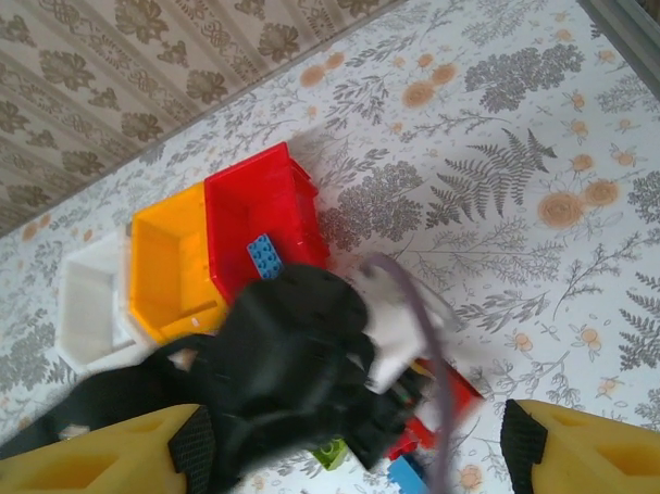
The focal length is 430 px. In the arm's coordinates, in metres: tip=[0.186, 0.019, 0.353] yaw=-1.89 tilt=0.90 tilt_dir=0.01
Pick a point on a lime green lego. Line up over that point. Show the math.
Lime green lego: at (330, 458)
Spot straight below the gripper: (500, 431)
Gap right in the picture ≈ -0.161 m
Gap up in the picture ≈ -0.020 m
Picture right, in the arm's axes = (cos(yaw), sin(yaw)) = (cos(-1.89), sin(-1.89)) = (-0.314, -0.949)
Picture up, in the arm's axes = (-sin(yaw), cos(yaw)) = (0.949, -0.314)
Move = gap right * picture right + gap up * picture up = -0.161 * (-0.314, -0.949) + (-0.020) * (0.949, -0.314) = (0.032, 0.159) m
Target = tip + move = (0.186, 0.019) + (0.032, 0.159) = (0.218, 0.178) m
Distance to move = sqrt(0.032^2 + 0.159^2) = 0.162 m
Already lined up (within 0.02 m)? 0.162 >= 0.02, so no
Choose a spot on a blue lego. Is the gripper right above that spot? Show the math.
Blue lego: at (264, 255)
Spot straight below the gripper: (500, 431)
Gap right in the picture ≈ -0.246 m
Gap up in the picture ≈ 0.210 m
Picture right, in the arm's axes = (cos(yaw), sin(yaw)) = (cos(-1.89), sin(-1.89)) = (-0.314, -0.949)
Picture up, in the arm's axes = (-sin(yaw), cos(yaw)) = (0.949, -0.314)
Move = gap right * picture right + gap up * picture up = -0.246 * (-0.314, -0.949) + 0.210 * (0.949, -0.314) = (0.277, 0.168) m
Target = tip + move = (0.186, 0.019) + (0.277, 0.168) = (0.463, 0.187) m
Distance to move = sqrt(0.277^2 + 0.168^2) = 0.324 m
Lined up (within 0.02 m)? 0.324 >= 0.02, so no
